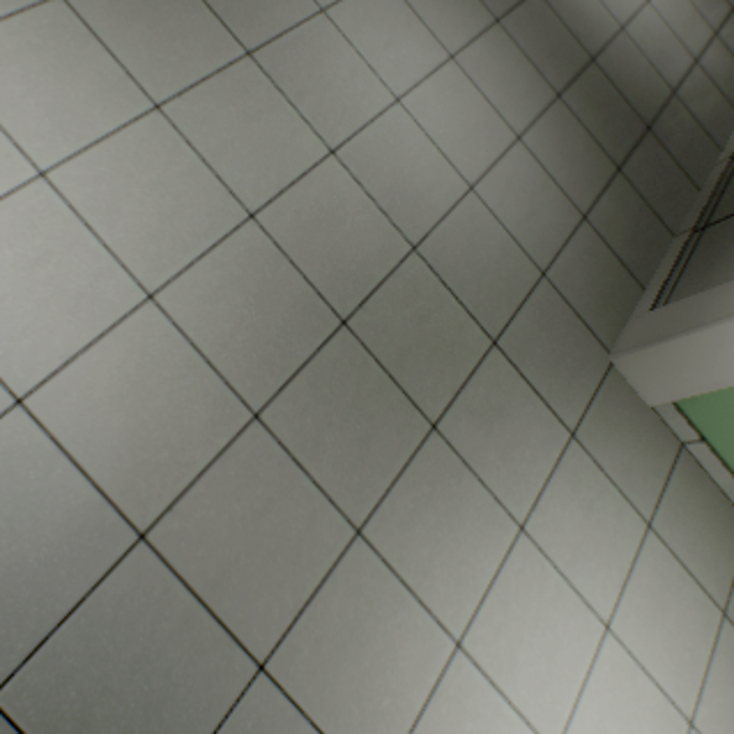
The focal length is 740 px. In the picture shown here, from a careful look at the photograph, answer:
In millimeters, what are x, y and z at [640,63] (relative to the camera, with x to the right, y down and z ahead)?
(1623, -1828, 4322)

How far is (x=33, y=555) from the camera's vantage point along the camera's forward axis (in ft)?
6.25

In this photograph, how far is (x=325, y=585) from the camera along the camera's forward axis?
2.34 m

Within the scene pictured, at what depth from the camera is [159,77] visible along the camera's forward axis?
2.46m

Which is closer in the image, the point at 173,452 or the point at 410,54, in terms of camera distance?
the point at 173,452

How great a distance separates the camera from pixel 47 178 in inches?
84.6

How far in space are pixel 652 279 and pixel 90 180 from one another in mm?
2736

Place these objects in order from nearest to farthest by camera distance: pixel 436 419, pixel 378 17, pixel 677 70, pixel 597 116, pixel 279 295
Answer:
pixel 279 295
pixel 436 419
pixel 378 17
pixel 597 116
pixel 677 70

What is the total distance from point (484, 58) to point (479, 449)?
1.95 meters

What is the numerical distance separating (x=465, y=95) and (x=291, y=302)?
1.52 m

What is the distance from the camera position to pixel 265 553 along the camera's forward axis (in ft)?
7.42

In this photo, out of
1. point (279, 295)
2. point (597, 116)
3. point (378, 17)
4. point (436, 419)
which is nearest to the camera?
point (279, 295)

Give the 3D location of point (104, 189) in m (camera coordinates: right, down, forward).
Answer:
(-0.84, -0.57, 2.25)

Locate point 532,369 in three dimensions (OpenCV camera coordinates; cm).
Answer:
(67, -1, 310)

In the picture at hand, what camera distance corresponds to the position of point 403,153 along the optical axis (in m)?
3.03

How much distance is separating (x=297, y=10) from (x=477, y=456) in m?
1.94

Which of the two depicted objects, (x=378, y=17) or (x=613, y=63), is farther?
(x=613, y=63)

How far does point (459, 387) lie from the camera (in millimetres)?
2854

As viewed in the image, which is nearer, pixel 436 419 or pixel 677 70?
pixel 436 419

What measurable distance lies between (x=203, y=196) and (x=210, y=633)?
1359 mm

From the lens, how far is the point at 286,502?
2.34 metres

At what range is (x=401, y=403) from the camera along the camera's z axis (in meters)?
2.68

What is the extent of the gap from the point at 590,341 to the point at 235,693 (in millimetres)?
2084
